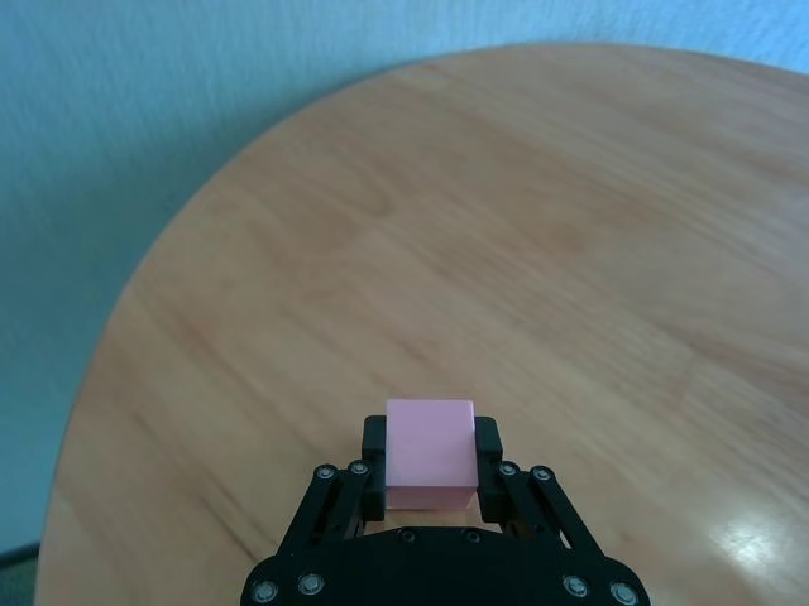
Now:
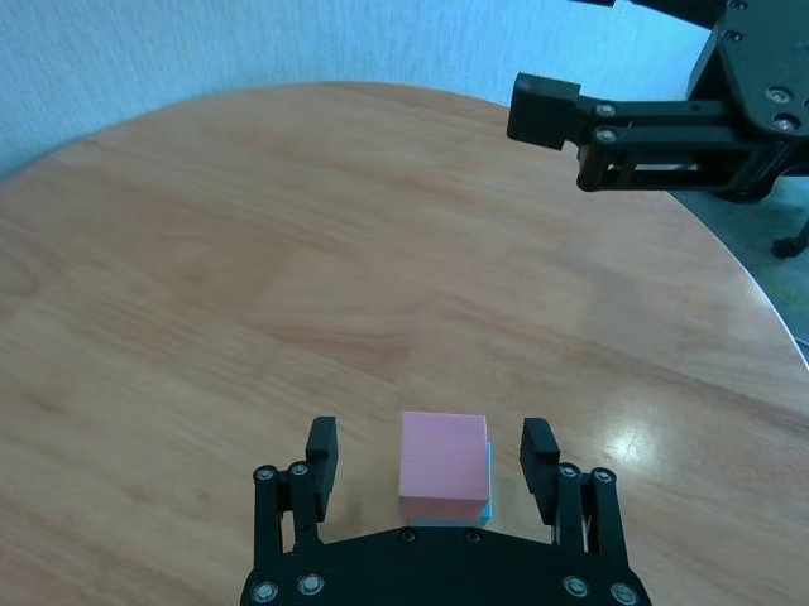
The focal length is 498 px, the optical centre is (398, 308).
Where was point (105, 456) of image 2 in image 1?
hidden
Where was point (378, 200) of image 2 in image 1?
[793, 203]
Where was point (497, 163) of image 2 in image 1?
out of view
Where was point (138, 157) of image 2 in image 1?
[484, 92]
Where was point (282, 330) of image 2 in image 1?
[694, 338]
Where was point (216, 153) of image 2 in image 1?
[574, 106]
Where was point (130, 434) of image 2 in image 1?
[517, 419]
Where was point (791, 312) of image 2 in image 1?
out of view
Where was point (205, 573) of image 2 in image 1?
out of view
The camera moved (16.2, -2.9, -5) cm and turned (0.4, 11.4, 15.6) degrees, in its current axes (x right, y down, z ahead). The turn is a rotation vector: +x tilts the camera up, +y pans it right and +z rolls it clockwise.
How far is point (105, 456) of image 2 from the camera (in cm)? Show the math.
Match in image 1: hidden, so can't triangulate
Depth by eye ~ 25.6 cm
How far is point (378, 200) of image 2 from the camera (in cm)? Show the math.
Match in image 1: (793, 203)
Lens distortion: small
Corrected for the turn = (793, 203) rotated by (-0.4, -11.4, -15.6) degrees = (617, 140)
Parallax in x = 617 - 378 = 239 px
Pixels from centre = 617 - 398 = 219 px
Depth = (focal length * move right - pixels from centre * move ahead) / parallax = (498 * 16.2 - 219 * (-5)) / 239 = (8067.6 - (-1095)) / 239 = 9162.6 / 239 = 38.3 cm
